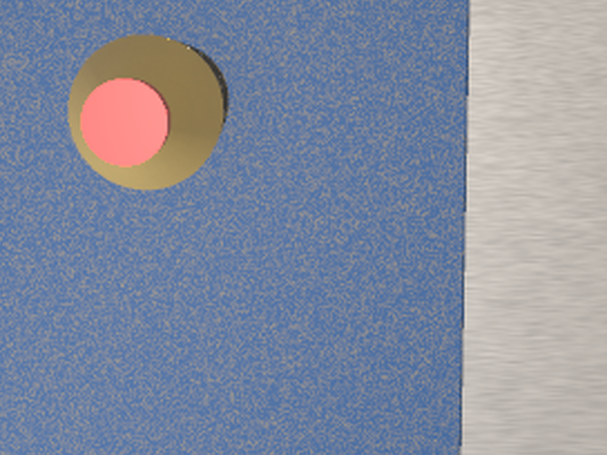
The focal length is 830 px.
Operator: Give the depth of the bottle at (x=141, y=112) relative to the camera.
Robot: approximately 28.0 cm
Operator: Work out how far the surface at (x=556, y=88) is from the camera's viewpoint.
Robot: approximately 111.8 cm
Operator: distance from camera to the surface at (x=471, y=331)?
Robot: approximately 117.4 cm
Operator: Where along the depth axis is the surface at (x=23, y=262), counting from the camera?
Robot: approximately 47.9 cm
